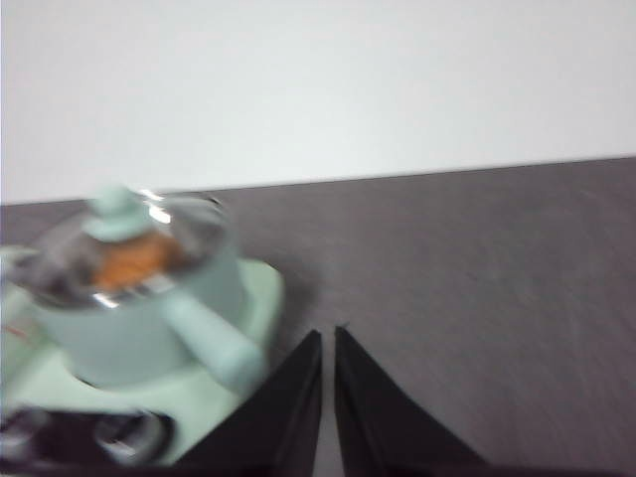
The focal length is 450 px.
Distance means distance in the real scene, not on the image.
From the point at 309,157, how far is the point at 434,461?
0.704 m

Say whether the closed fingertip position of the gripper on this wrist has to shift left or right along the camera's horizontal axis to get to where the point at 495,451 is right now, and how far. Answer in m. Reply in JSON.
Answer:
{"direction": "right", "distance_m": 0.118}

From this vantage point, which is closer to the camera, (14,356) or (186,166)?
(14,356)

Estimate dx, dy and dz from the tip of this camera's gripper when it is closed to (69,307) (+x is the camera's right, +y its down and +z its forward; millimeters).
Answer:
(-173, 18, 179)

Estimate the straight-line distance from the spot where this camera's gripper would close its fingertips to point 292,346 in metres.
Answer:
0.316

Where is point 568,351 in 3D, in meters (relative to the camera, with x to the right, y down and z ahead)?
(0.206, 0.097, 0.383)

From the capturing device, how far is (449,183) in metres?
0.679

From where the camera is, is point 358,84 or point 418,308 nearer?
point 418,308

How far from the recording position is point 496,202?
609mm

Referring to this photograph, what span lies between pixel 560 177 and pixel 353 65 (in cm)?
34.2

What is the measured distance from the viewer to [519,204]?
59.9 centimetres

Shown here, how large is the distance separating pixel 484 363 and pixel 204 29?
599mm

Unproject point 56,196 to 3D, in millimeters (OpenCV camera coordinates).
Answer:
(-516, -78, 861)

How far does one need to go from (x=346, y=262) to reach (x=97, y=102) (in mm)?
526

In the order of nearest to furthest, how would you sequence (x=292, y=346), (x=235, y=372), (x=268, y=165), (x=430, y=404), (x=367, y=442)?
(x=367, y=442) < (x=235, y=372) < (x=430, y=404) < (x=292, y=346) < (x=268, y=165)

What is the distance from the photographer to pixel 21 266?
380 millimetres

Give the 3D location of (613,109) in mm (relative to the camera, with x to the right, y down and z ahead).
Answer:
(410, -182, 641)

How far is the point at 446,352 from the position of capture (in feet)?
1.310

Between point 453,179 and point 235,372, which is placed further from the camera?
point 453,179

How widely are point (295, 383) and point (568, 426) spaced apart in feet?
1.036

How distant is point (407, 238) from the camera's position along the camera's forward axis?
1.847 ft

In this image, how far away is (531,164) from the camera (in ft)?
2.288

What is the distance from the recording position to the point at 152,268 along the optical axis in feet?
1.115

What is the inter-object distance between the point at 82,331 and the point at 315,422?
267mm

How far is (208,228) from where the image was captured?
1.171ft

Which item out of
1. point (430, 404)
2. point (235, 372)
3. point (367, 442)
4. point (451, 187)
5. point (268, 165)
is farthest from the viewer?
point (268, 165)

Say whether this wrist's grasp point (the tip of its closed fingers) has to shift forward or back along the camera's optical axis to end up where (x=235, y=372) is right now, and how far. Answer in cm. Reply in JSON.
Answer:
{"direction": "forward", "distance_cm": 13.7}
